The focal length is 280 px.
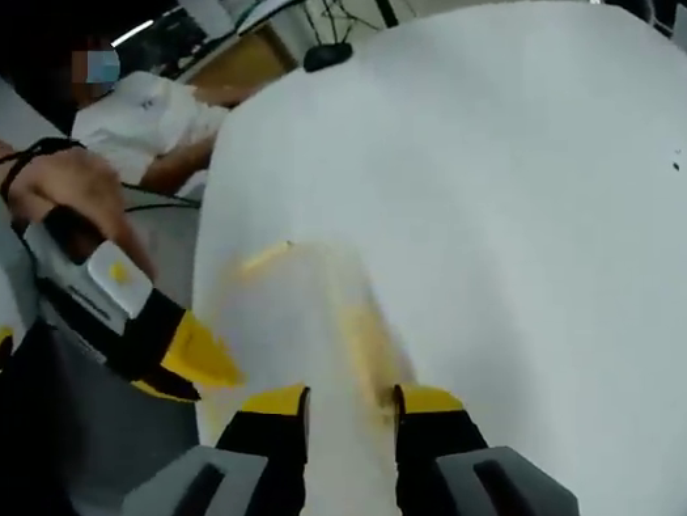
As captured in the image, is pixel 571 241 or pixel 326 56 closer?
pixel 571 241

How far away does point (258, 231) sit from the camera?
0.991ft

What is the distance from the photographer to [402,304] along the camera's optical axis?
0.203m

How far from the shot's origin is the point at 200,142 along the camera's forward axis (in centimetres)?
63.4

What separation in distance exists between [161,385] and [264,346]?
11.4 cm

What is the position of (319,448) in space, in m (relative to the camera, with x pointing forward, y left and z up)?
(0.183, 0.019, -0.151)

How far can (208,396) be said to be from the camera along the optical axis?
0.247m

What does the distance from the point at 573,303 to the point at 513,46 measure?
0.376 meters

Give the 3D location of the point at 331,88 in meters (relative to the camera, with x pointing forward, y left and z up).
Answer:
(0.369, 0.019, 0.260)

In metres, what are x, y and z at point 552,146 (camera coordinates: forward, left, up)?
(0.191, -0.197, 0.106)

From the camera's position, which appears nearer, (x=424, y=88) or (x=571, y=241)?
(x=571, y=241)

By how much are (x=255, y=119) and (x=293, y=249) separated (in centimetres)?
30.2

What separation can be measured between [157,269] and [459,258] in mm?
353

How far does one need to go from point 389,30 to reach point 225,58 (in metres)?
1.432

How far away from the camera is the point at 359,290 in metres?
0.223

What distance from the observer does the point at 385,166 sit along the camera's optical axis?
26.1 cm

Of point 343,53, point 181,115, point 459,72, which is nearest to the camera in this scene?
point 459,72

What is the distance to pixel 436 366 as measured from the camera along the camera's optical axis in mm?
175

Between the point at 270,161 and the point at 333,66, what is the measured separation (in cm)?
23.2

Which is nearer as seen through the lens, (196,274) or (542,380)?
(542,380)

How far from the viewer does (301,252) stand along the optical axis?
26.3 cm

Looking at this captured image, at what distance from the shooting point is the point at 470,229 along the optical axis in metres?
0.201

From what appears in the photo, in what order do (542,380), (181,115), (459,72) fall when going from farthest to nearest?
(181,115)
(459,72)
(542,380)
